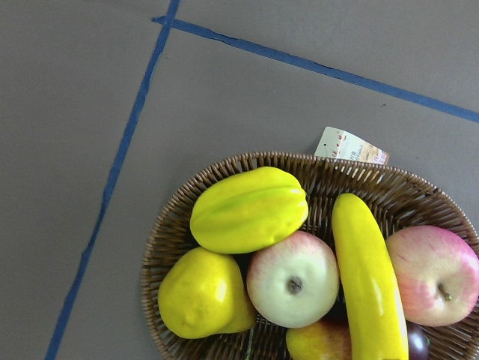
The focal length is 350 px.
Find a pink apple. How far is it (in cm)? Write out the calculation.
Location: (436, 265)
Edge pixels: (425, 226), (451, 323)
Span in the image = √((451 - 425)² + (323 - 226)²) = 100 px
Real span ≈ 7.8 cm
Distance = focal length · real span / span in the image = 350 · 7.8 / 100 = 27.3 cm
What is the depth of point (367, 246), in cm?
27.6
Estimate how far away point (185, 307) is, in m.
0.269
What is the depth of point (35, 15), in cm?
36.3
